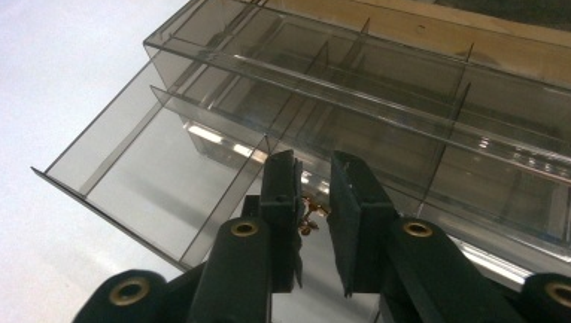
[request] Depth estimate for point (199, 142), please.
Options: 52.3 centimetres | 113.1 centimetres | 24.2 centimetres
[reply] 24.2 centimetres
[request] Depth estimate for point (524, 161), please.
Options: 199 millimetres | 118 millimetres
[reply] 118 millimetres
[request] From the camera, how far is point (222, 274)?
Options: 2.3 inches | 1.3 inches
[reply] 2.3 inches
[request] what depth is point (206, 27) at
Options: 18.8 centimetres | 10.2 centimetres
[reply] 18.8 centimetres
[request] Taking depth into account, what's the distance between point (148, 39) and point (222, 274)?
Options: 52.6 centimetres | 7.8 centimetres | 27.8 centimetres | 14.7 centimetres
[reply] 14.7 centimetres
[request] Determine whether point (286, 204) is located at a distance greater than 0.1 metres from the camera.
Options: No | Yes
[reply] No
